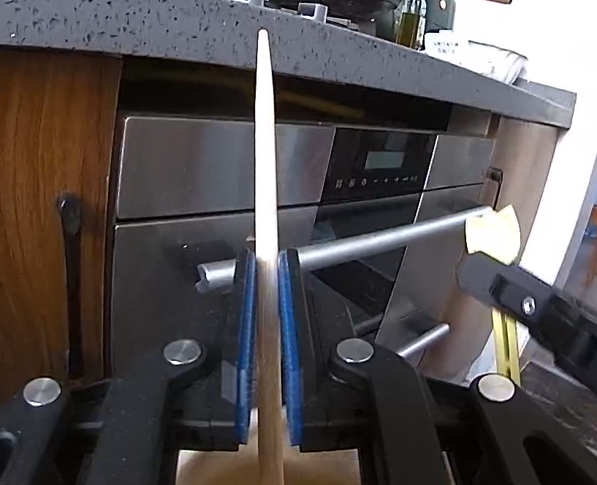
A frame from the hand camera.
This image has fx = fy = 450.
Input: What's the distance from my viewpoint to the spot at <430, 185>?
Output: The spot at <430, 185> sits about 56.5 cm away.
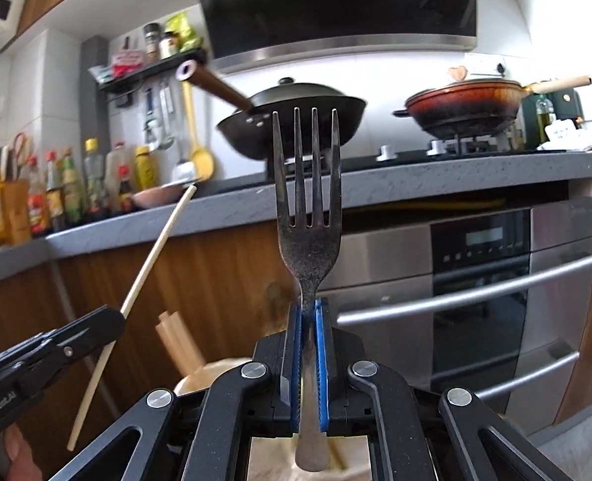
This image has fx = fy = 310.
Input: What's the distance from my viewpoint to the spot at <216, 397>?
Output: The spot at <216, 397> sits about 6.9 cm away.
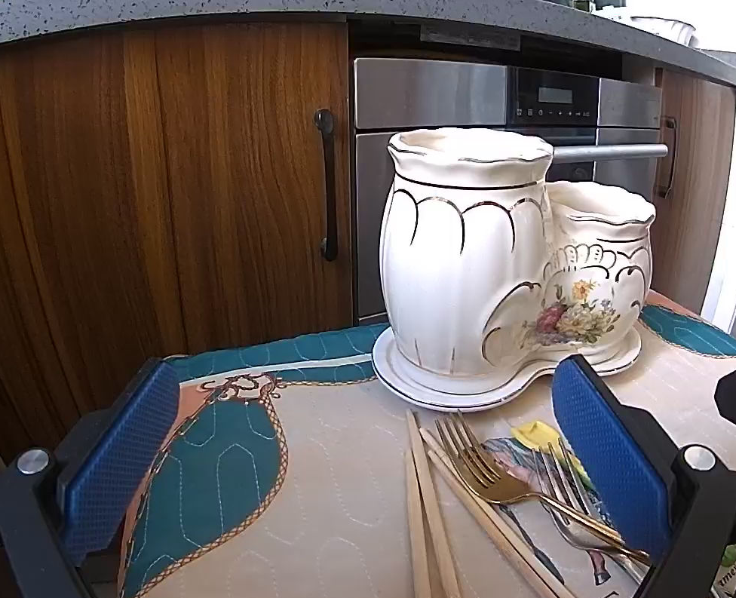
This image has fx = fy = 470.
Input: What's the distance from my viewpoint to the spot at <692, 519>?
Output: The spot at <692, 519> sits about 5.5 cm away.
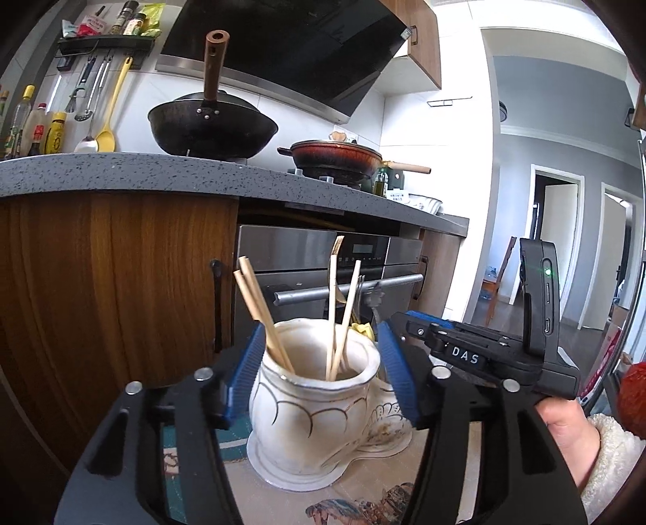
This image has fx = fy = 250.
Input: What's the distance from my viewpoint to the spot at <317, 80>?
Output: The spot at <317, 80> sits about 82.2 cm away.
